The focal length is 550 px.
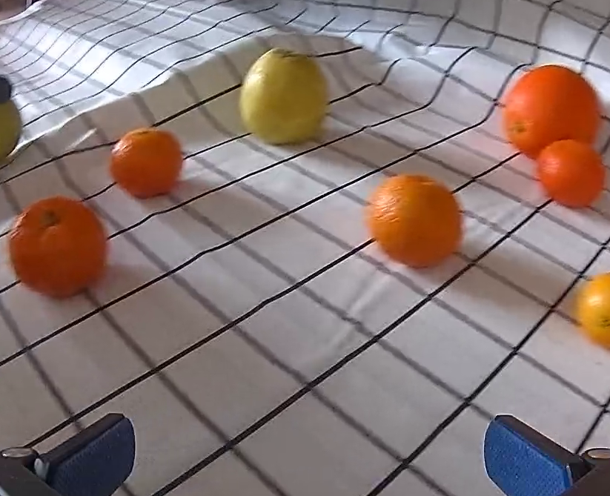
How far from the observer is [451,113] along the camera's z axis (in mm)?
438

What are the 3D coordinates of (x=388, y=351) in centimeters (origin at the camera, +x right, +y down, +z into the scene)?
(3.5, 4.3, 22.6)

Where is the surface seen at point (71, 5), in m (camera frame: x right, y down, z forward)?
(-0.306, -0.325, 0.635)

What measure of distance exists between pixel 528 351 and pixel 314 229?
0.422 feet

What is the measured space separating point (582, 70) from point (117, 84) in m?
0.377

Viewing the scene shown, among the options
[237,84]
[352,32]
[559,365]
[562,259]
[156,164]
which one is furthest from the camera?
[352,32]

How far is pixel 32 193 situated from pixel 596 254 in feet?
1.120

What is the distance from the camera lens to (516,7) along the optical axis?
427 millimetres

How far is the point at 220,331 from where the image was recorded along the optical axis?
9.19 inches

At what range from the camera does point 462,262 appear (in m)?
0.277

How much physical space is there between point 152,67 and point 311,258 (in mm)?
245

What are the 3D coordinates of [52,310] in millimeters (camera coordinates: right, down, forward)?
(-118, 28, 239)

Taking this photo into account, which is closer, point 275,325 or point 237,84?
point 275,325

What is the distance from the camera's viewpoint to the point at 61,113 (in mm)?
404

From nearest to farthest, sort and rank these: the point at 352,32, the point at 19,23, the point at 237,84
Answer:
the point at 237,84 → the point at 352,32 → the point at 19,23

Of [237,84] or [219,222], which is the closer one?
[219,222]

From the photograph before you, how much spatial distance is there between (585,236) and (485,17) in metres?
0.256

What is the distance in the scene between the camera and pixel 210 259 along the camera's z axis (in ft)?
0.895

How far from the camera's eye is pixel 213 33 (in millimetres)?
458

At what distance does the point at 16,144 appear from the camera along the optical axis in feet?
1.127

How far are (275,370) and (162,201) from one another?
145 millimetres

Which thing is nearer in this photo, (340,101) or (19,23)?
(340,101)

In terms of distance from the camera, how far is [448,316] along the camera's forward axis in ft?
0.800
